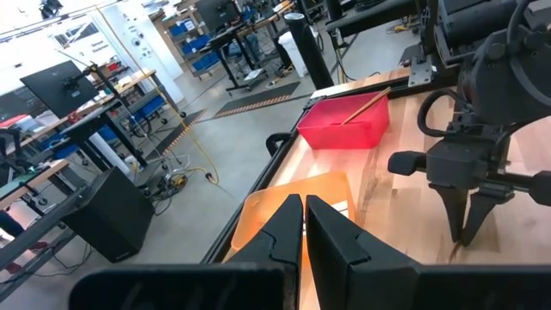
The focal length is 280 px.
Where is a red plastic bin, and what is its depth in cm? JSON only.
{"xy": [358, 134], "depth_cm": 56.7}
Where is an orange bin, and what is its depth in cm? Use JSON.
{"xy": [328, 185], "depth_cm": 46.9}
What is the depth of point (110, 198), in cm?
224.9
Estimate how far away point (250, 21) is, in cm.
452.0
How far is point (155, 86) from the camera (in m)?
4.51
